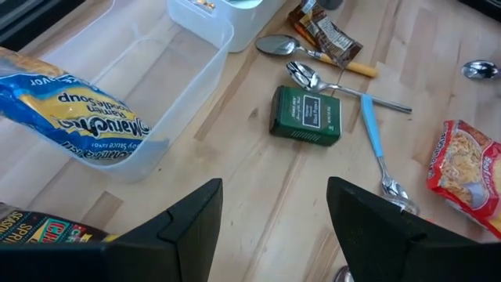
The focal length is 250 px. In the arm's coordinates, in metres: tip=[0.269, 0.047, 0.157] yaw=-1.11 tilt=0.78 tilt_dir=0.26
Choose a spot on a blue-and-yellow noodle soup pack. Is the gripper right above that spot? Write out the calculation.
Blue-and-yellow noodle soup pack: at (70, 117)
Going straight down, the gripper lands at: (231, 227)
Error right in the image ~ -0.132 m
Error up in the image ~ 0.065 m
Image right, in the arm's axes = (cos(yaw), sin(yaw)) = (cos(-1.11), sin(-1.11)) = (0.445, -0.896)
Image up, in the arm's axes = (-sin(yaw), cos(yaw)) = (0.896, 0.445)
Move = error right * image right + error up * image up = -0.132 * (0.445, -0.896) + 0.065 * (0.896, 0.445) = (-0.001, 0.147) m
Goal = tip + move = (0.269, 0.047) + (-0.001, 0.147) = (0.268, 0.194) m
Length of the move = sqrt((-0.001)**2 + 0.147**2) = 0.147 m
Lined up (within 0.02 m)? 0.147 >= 0.02, so no
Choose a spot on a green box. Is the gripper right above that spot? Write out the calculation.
Green box: at (308, 116)
Going straight down, the gripper lands at: (231, 227)
Error right in the image ~ 0.083 m
Error up in the image ~ 0.125 m
Image right, in the arm's axes = (cos(yaw), sin(yaw)) = (cos(-1.11), sin(-1.11)) = (0.445, -0.896)
Image up, in the arm's axes = (-sin(yaw), cos(yaw)) = (0.896, 0.445)
Move = error right * image right + error up * image up = 0.083 * (0.445, -0.896) + 0.125 * (0.896, 0.445) = (0.149, -0.019) m
Goal = tip + move = (0.269, 0.047) + (0.149, -0.019) = (0.418, 0.028) m
Length of the move = sqrt(0.149**2 + (-0.019)**2) = 0.150 m
Lined up (within 0.02 m)? 0.150 >= 0.02, so no
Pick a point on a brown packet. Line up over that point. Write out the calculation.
Brown packet: at (329, 35)
Going straight down, the gripper lands at: (231, 227)
Error right in the image ~ 0.142 m
Error up in the image ~ 0.286 m
Image right, in the arm's axes = (cos(yaw), sin(yaw)) = (cos(-1.11), sin(-1.11)) = (0.445, -0.896)
Image up, in the arm's axes = (-sin(yaw), cos(yaw)) = (0.896, 0.445)
Move = error right * image right + error up * image up = 0.142 * (0.445, -0.896) + 0.286 * (0.896, 0.445) = (0.319, 0.000) m
Goal = tip + move = (0.269, 0.047) + (0.319, 0.000) = (0.588, 0.047) m
Length of the move = sqrt(0.319**2 + 0.000**2) = 0.319 m
Lined up to begin with (within 0.02 m)? 0.319 >= 0.02, so no
